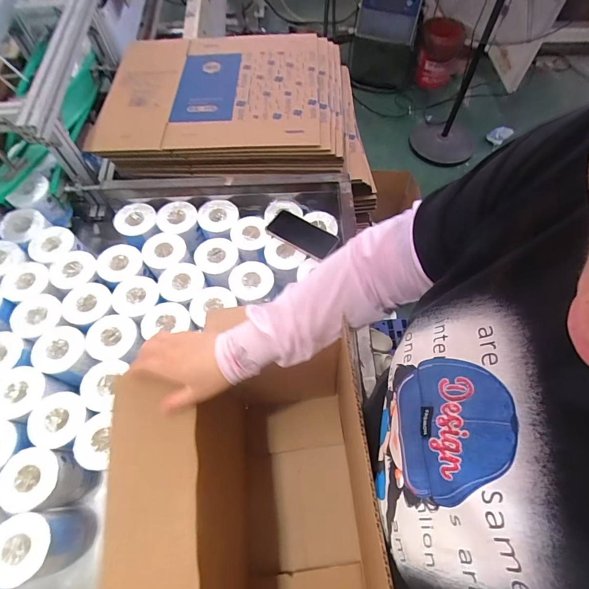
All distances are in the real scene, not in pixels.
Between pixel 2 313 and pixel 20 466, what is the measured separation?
1.099ft

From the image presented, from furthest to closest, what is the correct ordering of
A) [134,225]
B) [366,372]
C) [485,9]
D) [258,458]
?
[485,9] → [134,225] → [258,458] → [366,372]

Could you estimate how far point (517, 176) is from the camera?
230 mm

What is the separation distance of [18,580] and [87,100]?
122.7 cm

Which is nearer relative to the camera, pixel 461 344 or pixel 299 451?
pixel 461 344

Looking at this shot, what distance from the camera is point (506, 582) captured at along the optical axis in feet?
0.50

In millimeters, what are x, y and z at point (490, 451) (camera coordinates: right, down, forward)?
(111, 89, 187)

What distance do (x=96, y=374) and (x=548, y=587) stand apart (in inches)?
29.02

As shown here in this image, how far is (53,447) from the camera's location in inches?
24.56

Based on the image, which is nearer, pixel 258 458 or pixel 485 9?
pixel 258 458

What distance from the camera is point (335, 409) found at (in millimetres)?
723

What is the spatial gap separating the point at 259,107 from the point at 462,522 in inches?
41.07

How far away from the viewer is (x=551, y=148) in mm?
217

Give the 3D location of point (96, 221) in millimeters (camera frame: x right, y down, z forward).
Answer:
(-560, -205, 1028)

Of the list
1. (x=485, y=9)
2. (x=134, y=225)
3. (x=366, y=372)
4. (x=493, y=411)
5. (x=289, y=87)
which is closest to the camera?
(x=493, y=411)

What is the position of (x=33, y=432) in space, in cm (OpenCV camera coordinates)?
(-47.1, 25.1, 63.5)

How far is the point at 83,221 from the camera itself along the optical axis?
1.07m

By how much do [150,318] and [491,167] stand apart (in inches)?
26.67

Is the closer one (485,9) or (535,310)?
(535,310)

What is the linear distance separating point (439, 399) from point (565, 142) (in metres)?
0.18

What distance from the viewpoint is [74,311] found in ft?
2.47

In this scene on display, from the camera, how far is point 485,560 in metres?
0.17

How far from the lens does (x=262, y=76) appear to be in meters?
1.09
